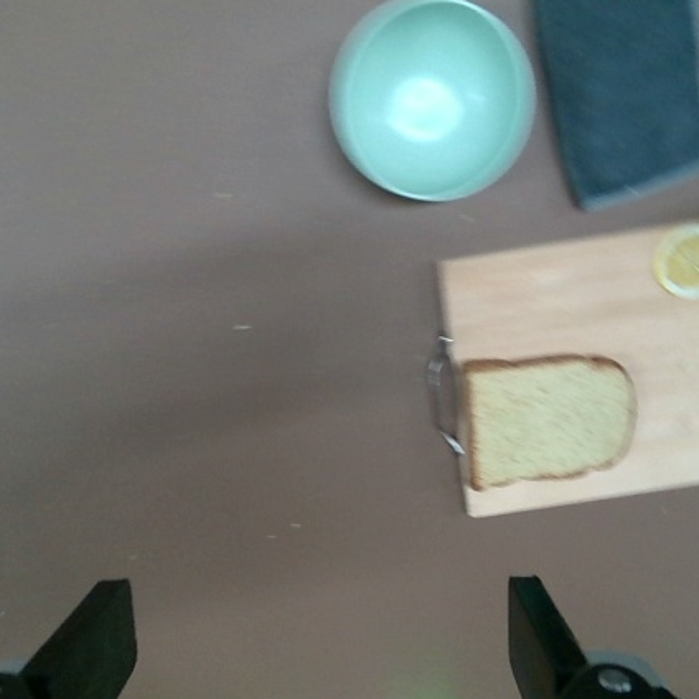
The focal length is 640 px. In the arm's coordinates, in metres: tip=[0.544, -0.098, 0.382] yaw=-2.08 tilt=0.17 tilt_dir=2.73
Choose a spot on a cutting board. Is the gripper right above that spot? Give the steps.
Cutting board: pixel (576, 295)
Going straight down, the gripper lands at: (339, 297)
Gap right in the image ≈ 0.196 m
Gap up in the image ≈ 0.002 m
Image right, in the arm's axes = (cos(yaw), sin(yaw)) = (cos(-2.08), sin(-2.08)) = (-0.487, -0.873)
Image up, in the arm's axes = (-sin(yaw), cos(yaw)) = (0.873, -0.487)
Move = gap right × image right + gap up × image up = 0.196 × (-0.487, -0.873) + 0.002 × (0.873, -0.487) = (-0.094, -0.172) m
Goal = tip + move = (0.544, -0.098) + (-0.094, -0.172) = (0.450, -0.270) m
Distance to move = √((-0.094)² + (-0.172)²) = 0.196 m
Lined up (within 0.02 m)? 0.196 ≥ 0.02, so no
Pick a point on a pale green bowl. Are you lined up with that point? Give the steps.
Pale green bowl: pixel (432, 93)
Going straight down, the gripper lands at: (339, 297)
Gap right in the image ≈ 0.072 m
Gap up in the image ≈ 0.158 m
Image right, in the arm's axes = (cos(yaw), sin(yaw)) = (cos(-2.08), sin(-2.08)) = (-0.487, -0.873)
Image up, in the arm's axes = (-sin(yaw), cos(yaw)) = (0.873, -0.487)
Move = gap right × image right + gap up × image up = 0.072 × (-0.487, -0.873) + 0.158 × (0.873, -0.487) = (0.103, -0.140) m
Goal = tip + move = (0.544, -0.098) + (0.103, -0.140) = (0.647, -0.238) m
Distance to move = √(0.103² + (-0.140)²) = 0.174 m
Lined up (within 0.02 m)? 0.174 ≥ 0.02, so no
